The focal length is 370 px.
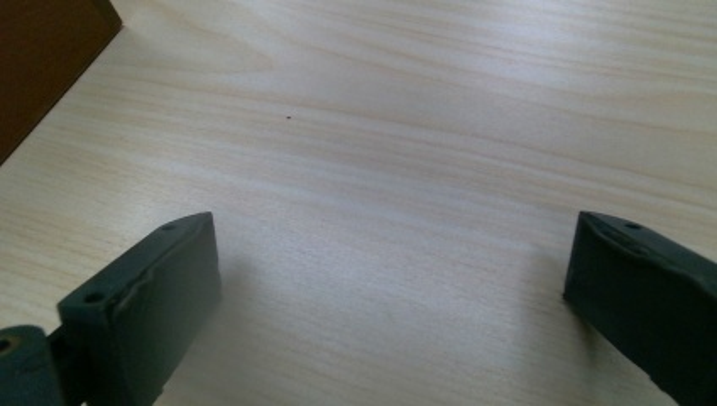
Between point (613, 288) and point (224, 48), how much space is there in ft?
0.470

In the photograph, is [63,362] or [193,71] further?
[193,71]

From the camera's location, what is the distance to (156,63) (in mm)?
136

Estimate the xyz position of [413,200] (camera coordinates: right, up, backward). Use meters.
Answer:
(0.017, 0.001, -0.111)

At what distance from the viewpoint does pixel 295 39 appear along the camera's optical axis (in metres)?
0.141

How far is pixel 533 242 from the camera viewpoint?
10.4cm

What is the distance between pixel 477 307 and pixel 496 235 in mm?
21

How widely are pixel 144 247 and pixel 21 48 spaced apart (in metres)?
0.099

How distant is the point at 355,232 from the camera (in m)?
0.106

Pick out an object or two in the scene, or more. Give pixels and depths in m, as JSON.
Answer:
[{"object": "box", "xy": [43, 58], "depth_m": 0.120}]

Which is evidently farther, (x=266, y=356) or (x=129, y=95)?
(x=129, y=95)

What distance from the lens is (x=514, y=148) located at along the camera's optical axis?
11.9cm

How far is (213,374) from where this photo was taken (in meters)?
0.090

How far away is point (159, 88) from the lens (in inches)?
5.13

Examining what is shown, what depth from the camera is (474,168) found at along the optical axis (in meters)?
0.115

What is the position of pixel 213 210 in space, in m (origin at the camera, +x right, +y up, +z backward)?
(-0.043, -0.002, -0.109)

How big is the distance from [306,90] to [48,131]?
88 millimetres

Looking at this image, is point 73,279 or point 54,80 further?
point 54,80
